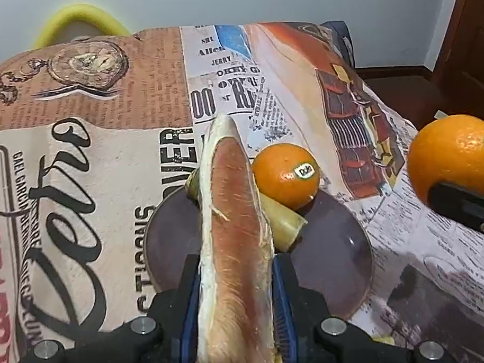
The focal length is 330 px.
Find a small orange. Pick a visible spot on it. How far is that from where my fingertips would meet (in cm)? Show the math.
Where the fingertips would meet: pixel (240, 266), depth ≈ 13.1 cm
Small orange: pixel (285, 171), depth ≈ 28.4 cm
Forward = object depth − fingertip depth = 28.4 − 13.1 = 15.3 cm
Right of the fingertips ≈ 3.9 cm
Down from the fingertips ≈ -4.4 cm
Total distance = √(forward² + right² + down²) = √(15.3² + 3.9² + (-4.4)²) = 16.4 cm
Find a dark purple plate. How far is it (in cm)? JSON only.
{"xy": [332, 252], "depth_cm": 27.6}
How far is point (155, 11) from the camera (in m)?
1.092
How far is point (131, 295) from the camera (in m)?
0.233
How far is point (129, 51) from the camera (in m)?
0.474
